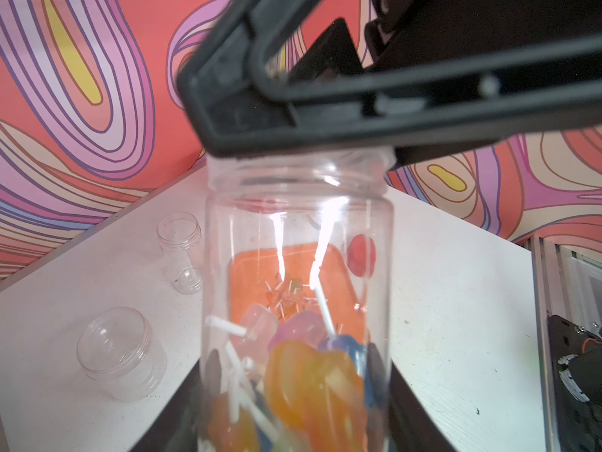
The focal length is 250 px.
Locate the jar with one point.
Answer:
(299, 242)

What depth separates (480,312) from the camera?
1.490 ft

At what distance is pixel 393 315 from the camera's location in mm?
420

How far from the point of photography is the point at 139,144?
471 millimetres

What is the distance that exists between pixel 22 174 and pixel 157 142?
22.0cm

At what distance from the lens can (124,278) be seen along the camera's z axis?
381 mm

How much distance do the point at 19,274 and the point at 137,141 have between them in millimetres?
281

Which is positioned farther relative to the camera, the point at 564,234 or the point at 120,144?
the point at 564,234

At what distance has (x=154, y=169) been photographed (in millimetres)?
522

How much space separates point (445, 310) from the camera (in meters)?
0.443

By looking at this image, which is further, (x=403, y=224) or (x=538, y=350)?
(x=403, y=224)

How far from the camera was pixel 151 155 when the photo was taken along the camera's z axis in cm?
50.3

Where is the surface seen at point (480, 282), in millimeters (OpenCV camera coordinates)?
(326, 96, 497)

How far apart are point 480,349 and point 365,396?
17.24 inches

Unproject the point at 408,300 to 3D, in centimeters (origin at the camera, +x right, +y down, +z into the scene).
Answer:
(17.8, 11.6, 44.4)

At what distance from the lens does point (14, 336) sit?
0.302 metres

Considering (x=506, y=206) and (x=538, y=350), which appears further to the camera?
(x=506, y=206)

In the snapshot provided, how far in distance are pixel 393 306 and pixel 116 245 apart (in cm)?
48.2
